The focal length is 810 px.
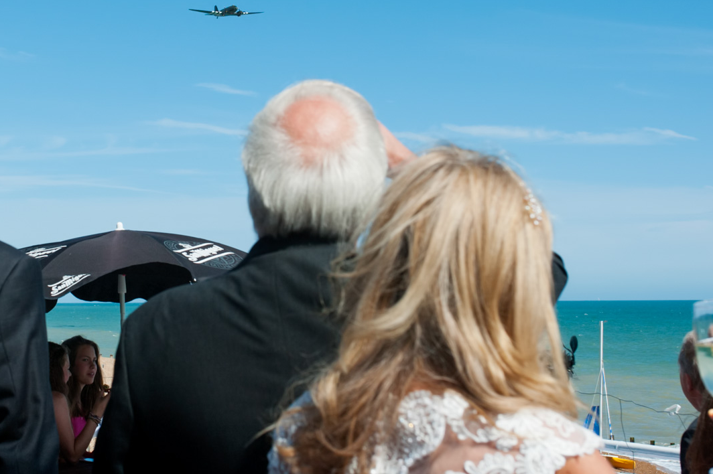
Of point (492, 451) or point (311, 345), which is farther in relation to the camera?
point (311, 345)

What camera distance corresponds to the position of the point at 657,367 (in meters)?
52.2

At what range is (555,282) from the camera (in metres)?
2.21

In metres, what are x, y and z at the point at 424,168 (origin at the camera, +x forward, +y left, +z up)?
(1.52, -0.13, 0.13)

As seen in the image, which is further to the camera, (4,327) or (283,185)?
(4,327)

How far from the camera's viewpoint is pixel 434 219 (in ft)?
4.73

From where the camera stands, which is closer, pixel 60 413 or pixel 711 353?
pixel 711 353

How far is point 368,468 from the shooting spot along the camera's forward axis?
142 cm

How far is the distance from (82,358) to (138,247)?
963 millimetres

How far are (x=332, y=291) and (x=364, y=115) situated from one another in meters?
0.42

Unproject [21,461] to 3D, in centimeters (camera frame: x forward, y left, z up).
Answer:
(227, 96, -64)

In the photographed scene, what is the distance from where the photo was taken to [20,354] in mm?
2284

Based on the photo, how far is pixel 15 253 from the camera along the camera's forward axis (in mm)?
2366

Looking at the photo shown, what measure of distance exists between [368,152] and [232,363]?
21.8 inches

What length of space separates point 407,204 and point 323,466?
19.4 inches

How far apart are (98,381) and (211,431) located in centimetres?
500

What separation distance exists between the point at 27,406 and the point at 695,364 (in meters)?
2.75

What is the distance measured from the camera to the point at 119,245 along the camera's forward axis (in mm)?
6348

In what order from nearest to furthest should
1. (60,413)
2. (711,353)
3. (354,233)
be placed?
(354,233), (711,353), (60,413)

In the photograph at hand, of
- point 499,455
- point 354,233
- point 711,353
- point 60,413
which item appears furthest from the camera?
point 60,413

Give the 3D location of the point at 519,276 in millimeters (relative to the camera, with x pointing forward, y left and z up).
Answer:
(1422, -282, -69)

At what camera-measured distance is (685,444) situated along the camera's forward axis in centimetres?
468

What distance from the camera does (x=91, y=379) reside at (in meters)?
6.30
